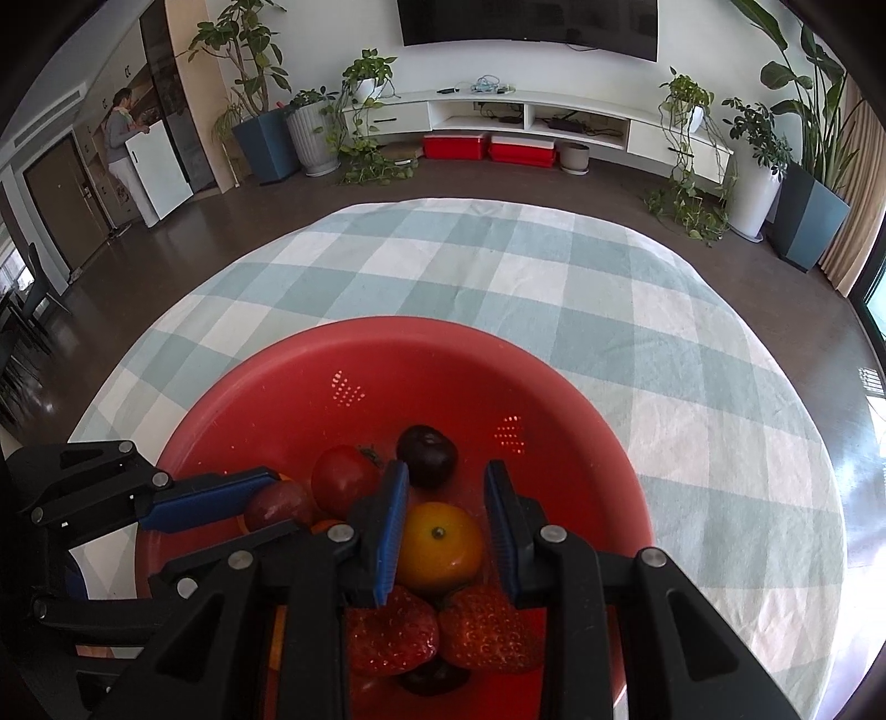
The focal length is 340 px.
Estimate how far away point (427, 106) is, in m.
1.29
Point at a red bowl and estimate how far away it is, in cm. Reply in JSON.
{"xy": [367, 378], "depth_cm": 15.4}
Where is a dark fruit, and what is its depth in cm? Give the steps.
Position in the image: (429, 453)
Opposite edges: (413, 426), (442, 483)
Span in the image = √((442 − 413)² + (483 − 426)²) = 64 px
True span ≈ 2.8 cm
Depth = focal length × true span ÷ span in the image = 340 × 2.8 ÷ 64 = 14.9 cm
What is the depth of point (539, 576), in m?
0.07
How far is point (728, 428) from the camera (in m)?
0.15
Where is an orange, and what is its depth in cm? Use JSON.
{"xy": [441, 546], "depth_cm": 10.8}
